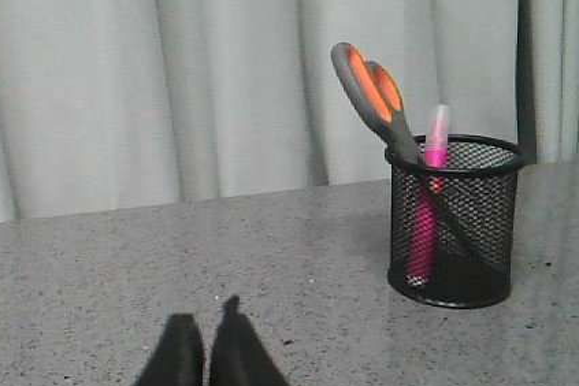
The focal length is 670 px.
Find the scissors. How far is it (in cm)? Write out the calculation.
Location: (368, 86)
Opposite edges: (348, 44), (406, 160)
Span in pixels = √((406 - 348)² + (160 - 44)²) = 130 px
Physical span ≈ 9.0 cm
Depth = focal length · physical span / span in pixels = 670 · 9.0 / 130 = 46.4 cm
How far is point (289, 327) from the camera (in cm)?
43.5
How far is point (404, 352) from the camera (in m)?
0.40
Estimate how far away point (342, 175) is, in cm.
70.0
